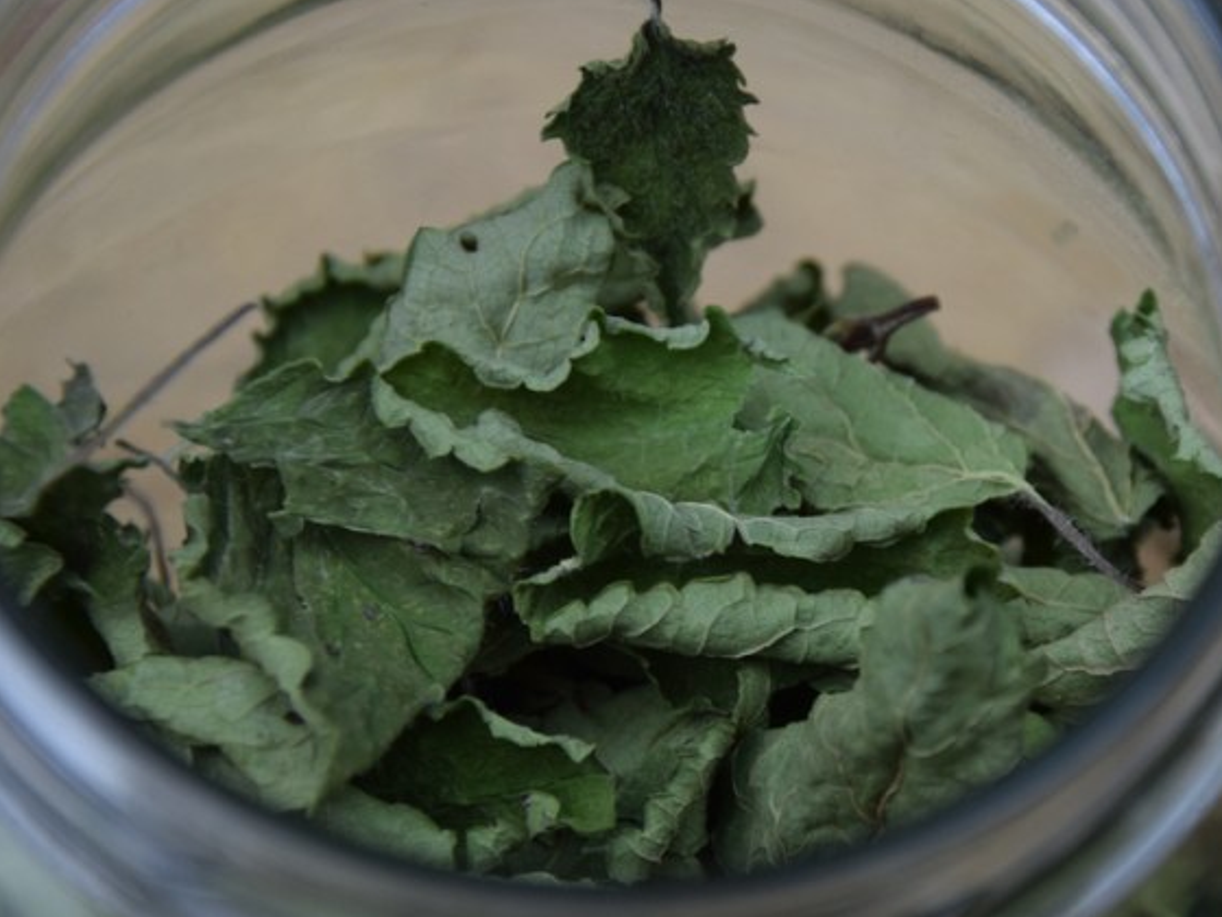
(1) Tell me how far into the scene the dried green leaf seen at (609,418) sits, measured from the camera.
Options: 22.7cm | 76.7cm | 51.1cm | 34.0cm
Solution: 22.7cm
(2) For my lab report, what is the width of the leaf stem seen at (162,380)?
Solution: 0.1cm
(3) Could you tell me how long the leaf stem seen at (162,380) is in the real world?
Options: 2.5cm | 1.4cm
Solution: 1.4cm
